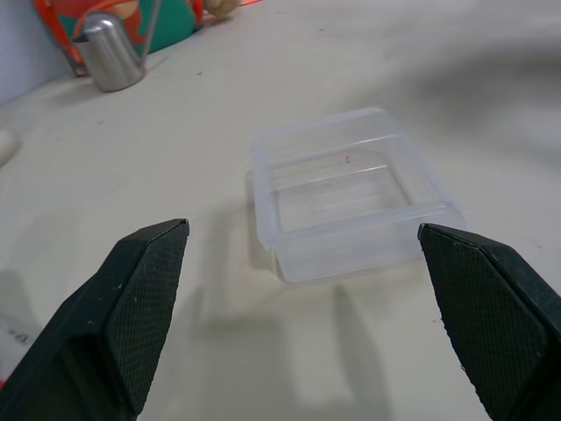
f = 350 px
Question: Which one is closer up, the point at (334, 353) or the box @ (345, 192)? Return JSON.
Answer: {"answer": "point at (334, 353)"}

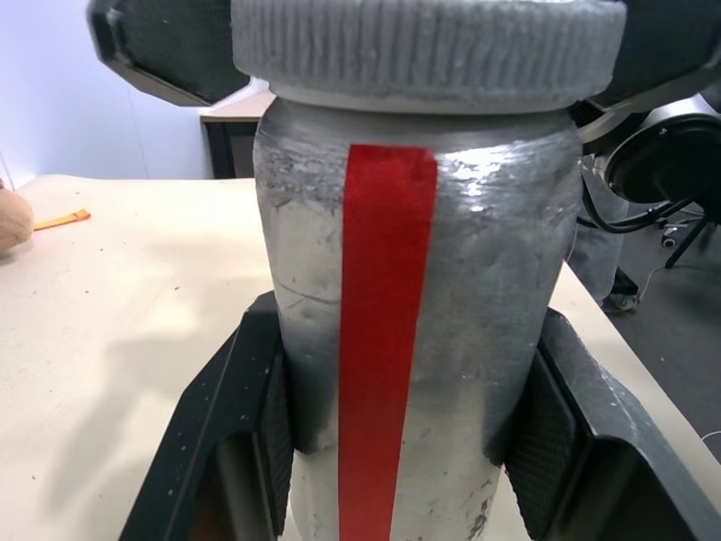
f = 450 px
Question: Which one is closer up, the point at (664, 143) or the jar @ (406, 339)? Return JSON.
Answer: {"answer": "jar @ (406, 339)"}

